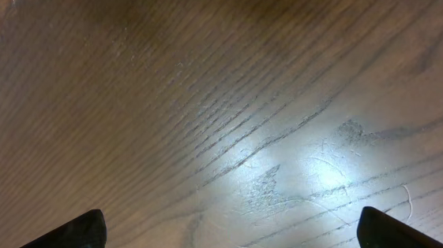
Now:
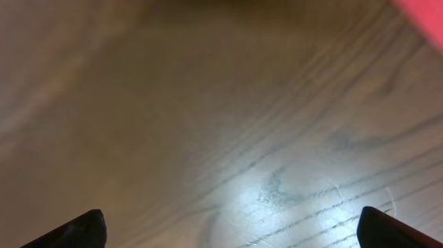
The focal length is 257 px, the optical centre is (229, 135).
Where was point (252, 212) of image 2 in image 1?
[242, 215]
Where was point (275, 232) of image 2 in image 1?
[270, 235]
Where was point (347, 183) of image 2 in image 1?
[357, 181]
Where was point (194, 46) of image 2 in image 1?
[152, 5]
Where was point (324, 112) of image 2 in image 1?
[335, 95]
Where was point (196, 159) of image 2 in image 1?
[169, 157]
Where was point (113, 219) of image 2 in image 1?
hidden
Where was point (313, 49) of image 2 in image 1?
[324, 8]
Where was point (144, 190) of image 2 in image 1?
[109, 194]
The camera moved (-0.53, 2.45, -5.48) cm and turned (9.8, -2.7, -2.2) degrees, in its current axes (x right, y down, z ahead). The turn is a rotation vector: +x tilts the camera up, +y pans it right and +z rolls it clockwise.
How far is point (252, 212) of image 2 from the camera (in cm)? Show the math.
Same point in image 1: (242, 215)
Lens distortion: small
Corrected for the turn = (242, 215) rotated by (-9.8, 2.7, 2.2) degrees = (251, 268)
Shift in y = 268 - 212 = 56 px
Pixels from centre = 268 - 135 = 133 px
Depth = (focal length * move down - pixels from centre * move ahead) / shift = (257 * 2.45 - 133 * (-5.48)) / 56 = (629.65 - (-728.84)) / 56 = 1358.49 / 56 = 24.3 cm
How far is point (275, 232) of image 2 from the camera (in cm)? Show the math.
Same point in image 1: (270, 235)
Lens distortion: small
Corrected for the turn = (270, 235) rotated by (-9.8, 2.7, 2.2) degrees = (282, 293)
Shift in y = 293 - 232 = 61 px
Pixels from centre = 293 - 135 = 158 px
Depth = (focal length * move down - pixels from centre * move ahead) / shift = (257 * 2.45 - 158 * (-5.48)) / 61 = (629.65 - (-865.84)) / 61 = 1495.49 / 61 = 24.5 cm
